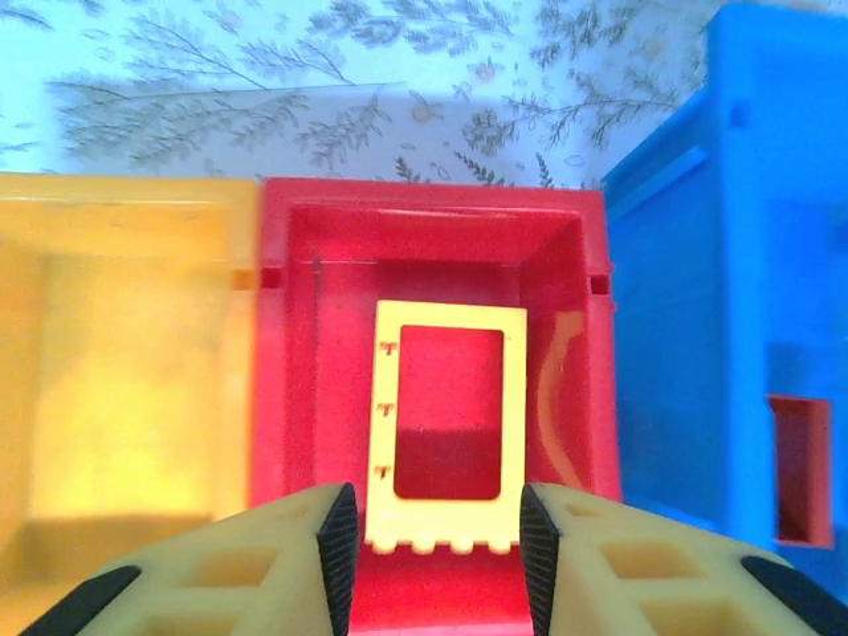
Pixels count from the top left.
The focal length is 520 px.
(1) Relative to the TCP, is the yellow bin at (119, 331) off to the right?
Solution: Nope.
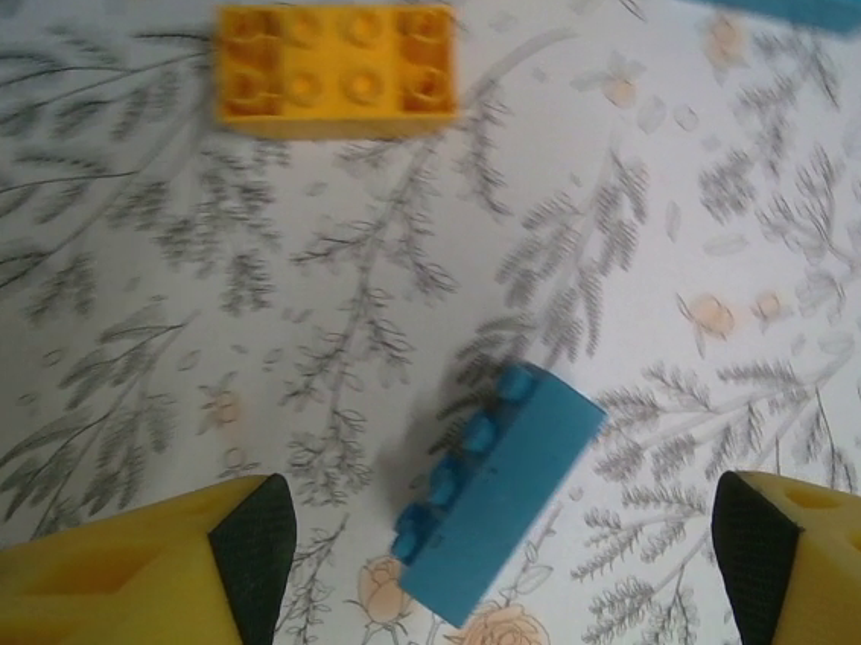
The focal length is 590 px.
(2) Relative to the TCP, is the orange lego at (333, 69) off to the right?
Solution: Nope.
